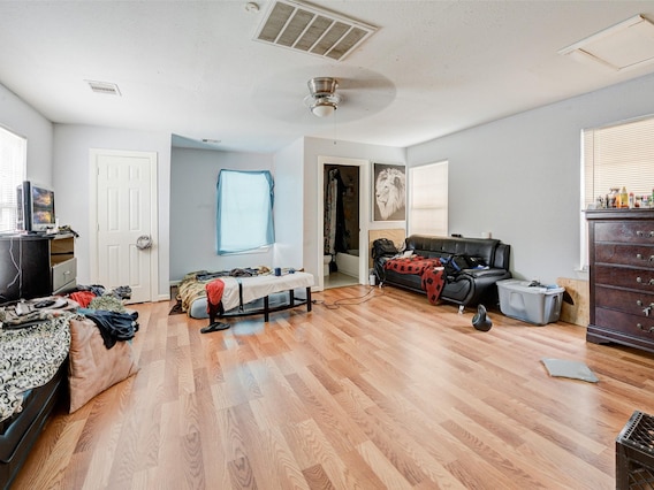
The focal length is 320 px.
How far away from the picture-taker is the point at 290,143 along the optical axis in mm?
5666

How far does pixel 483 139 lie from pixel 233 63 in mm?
3631

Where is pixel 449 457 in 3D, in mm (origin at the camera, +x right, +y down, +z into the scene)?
(633, 1093, 1625)

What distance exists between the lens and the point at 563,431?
179cm

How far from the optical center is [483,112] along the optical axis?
404cm

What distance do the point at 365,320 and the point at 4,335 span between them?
3.12 meters

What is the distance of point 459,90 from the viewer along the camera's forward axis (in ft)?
10.9

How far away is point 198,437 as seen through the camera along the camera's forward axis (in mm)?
1813

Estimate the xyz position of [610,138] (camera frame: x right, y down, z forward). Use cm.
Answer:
(298, -112, 329)

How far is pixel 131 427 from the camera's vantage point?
191 cm

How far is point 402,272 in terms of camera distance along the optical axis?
5040mm

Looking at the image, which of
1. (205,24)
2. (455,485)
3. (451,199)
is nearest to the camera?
(455,485)

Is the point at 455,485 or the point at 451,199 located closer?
the point at 455,485

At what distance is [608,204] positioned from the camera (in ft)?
9.86

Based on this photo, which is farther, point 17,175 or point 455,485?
point 17,175

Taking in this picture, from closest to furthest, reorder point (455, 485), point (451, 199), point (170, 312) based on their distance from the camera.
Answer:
point (455, 485)
point (170, 312)
point (451, 199)

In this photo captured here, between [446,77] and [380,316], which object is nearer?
[446,77]

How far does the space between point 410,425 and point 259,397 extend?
3.35 ft

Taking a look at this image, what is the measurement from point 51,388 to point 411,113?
4282mm

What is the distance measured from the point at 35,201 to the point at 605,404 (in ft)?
15.7

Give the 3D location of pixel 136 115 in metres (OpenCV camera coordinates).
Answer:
(-2.38, -1.63, 4.02)

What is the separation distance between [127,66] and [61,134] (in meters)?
2.49

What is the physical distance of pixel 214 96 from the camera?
344 centimetres
